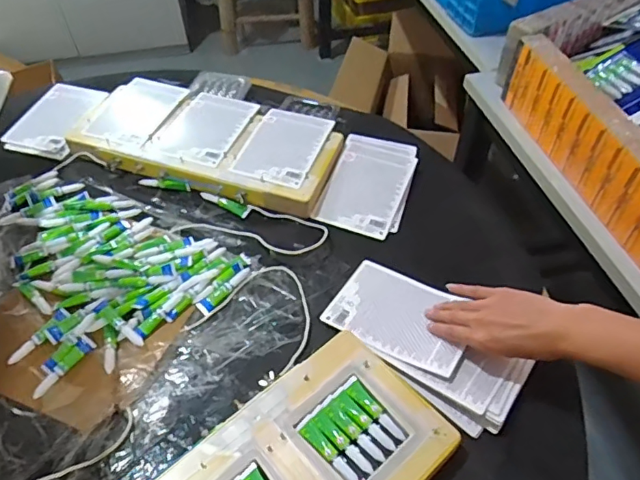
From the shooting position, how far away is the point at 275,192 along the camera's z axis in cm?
74.1

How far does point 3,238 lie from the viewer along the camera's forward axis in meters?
0.721

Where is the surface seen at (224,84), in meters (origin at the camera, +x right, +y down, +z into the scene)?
(-0.179, -0.291, 0.955)

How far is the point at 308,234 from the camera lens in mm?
734

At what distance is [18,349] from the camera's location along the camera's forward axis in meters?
0.596

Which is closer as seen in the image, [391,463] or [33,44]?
[391,463]

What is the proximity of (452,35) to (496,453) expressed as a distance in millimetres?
910

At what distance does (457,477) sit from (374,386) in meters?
0.120

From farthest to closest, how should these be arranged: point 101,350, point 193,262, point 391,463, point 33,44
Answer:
point 33,44, point 193,262, point 101,350, point 391,463

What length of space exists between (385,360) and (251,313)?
0.181 meters

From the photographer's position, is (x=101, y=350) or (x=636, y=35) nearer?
(x=101, y=350)

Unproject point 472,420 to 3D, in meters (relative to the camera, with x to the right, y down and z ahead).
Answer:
(0.162, 0.192, 0.553)

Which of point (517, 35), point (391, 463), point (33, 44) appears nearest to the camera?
point (391, 463)

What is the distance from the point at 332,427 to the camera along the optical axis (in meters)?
0.523

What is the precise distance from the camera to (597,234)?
0.731 metres

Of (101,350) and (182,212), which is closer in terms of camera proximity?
(101,350)

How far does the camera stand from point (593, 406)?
48.57 inches

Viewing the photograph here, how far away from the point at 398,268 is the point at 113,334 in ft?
1.201

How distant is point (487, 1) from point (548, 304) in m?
0.761

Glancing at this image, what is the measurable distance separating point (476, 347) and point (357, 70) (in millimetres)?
1266

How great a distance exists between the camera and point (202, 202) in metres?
0.775

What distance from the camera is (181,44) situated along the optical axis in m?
2.542

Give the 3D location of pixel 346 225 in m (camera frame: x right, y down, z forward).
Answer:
(0.038, -0.021, 0.748)
